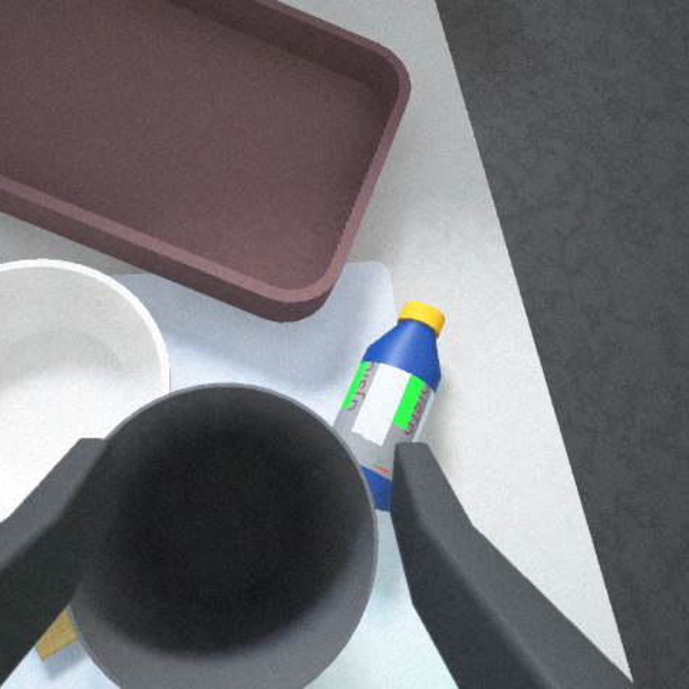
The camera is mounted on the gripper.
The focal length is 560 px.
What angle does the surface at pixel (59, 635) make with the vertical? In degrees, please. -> 90
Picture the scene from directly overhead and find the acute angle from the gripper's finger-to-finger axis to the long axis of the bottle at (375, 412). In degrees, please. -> 66
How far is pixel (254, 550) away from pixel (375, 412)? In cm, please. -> 12
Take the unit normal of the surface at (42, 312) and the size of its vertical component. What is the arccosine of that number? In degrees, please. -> 43
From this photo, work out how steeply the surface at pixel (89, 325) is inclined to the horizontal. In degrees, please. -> 37
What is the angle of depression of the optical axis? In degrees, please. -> 70
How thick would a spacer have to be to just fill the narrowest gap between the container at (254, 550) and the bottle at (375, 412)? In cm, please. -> 1
